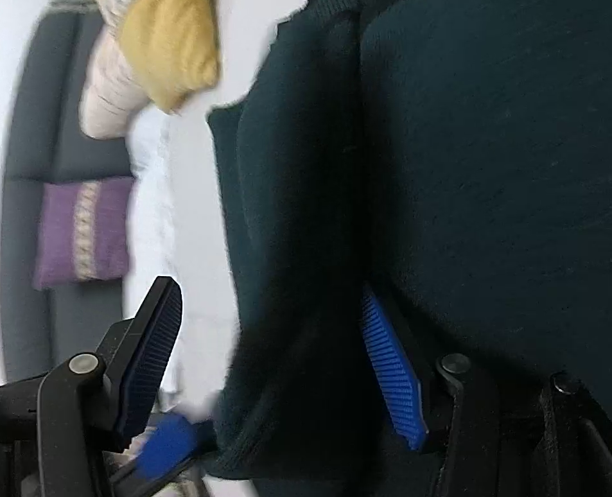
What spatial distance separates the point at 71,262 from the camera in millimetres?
1275

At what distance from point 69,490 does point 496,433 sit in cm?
7.3

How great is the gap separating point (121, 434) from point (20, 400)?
2.4 centimetres

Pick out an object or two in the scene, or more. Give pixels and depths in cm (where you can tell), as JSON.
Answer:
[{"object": "purple cushion", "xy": [84, 232], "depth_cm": 128.3}, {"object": "dark sofa", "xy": [47, 171]}]

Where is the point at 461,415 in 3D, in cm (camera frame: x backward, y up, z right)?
(-7.0, -3.4, 3.1)

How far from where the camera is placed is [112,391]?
73mm

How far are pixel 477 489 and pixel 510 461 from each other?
14 millimetres

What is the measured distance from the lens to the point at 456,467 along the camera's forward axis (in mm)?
57

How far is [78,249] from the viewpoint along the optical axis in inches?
50.28

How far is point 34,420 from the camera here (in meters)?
0.060

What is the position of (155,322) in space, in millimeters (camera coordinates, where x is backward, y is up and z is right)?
(-98, -20, -39)

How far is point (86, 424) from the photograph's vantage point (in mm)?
62

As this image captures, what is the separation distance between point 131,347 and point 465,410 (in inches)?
2.93

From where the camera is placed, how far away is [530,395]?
7.4 cm

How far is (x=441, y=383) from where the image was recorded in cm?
8.1
